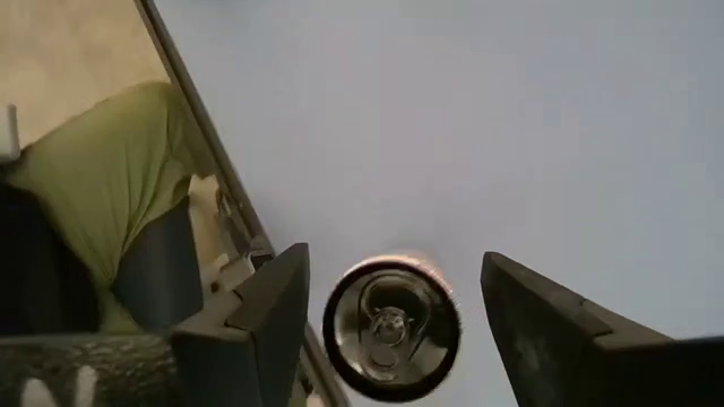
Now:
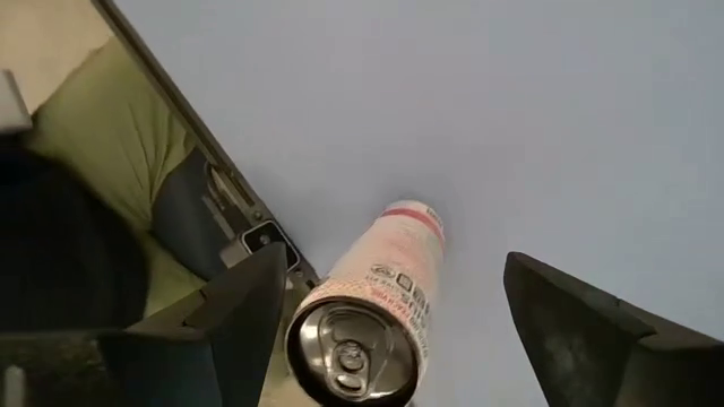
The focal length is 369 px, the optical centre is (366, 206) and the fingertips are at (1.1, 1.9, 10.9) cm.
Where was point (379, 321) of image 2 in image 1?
[422, 287]
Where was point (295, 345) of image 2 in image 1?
[330, 329]
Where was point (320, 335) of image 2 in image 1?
[361, 307]
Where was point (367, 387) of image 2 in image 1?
[400, 366]
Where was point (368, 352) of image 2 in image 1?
[407, 324]
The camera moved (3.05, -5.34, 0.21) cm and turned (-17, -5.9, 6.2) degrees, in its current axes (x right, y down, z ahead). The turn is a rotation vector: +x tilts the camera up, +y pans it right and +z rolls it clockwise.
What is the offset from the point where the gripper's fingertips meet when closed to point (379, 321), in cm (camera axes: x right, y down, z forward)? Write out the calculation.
Match in image 1: (422, 287)
Lens distortion: small
Without the rotation = (422, 287) rotated by (17, 5.9, -6.2) degrees = (463, 168)
Shift in y = 168 - 321 = -153 px
Pixels from centre = 168 - 206 = -38 px
Depth = (focal length * move down - pixels from centre * move ahead) / shift = (369 * (-5.34) - (-38) * 0.21) / (-153) = (-1970.46 - (-7.98)) / (-153) = -1962.48 / (-153) = 12.8 cm
Right of the camera = (x - centre x) * depth / focal length = (379 - 366) * 12.8 / 369 = 0.5 cm
Down from the camera = (y - centre y) * depth / focal length = (321 - 206) * 12.8 / 369 = 4.0 cm
Offset = (right, down, depth) - fingertips = (0.5, 4.0, 12.8) - (1.1, 1.9, 10.9) = (-0.6, 2.1, 1.9) cm
If I closed now, would that point be between the fingertips? no
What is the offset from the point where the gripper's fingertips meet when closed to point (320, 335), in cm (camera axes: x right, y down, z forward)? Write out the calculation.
Match in image 1: (361, 307)
Lens distortion: small
Without the rotation = (361, 307) rotated by (17, 5.9, -6.2) degrees = (404, 193)
Shift in y = 193 - 335 = -142 px
Pixels from centre = 193 - 206 = -13 px
Depth = (focal length * move down - pixels from centre * move ahead) / shift = (369 * (-5.34) - (-13) * 0.21) / (-142) = (-1970.46 - (-2.73)) / (-142) = -1967.73 / (-142) = 13.9 cm
Right of the camera = (x - centre x) * depth / focal length = (320 - 366) * 13.9 / 369 = -1.7 cm
Down from the camera = (y - centre y) * depth / focal length = (335 - 206) * 13.9 / 369 = 4.9 cm
Offset = (right, down, depth) - fingertips = (-1.7, 4.9, 13.9) - (1.1, 1.9, 10.9) = (-2.8, 3.0, 3.0) cm
If I closed now, would that point be between the fingertips? no
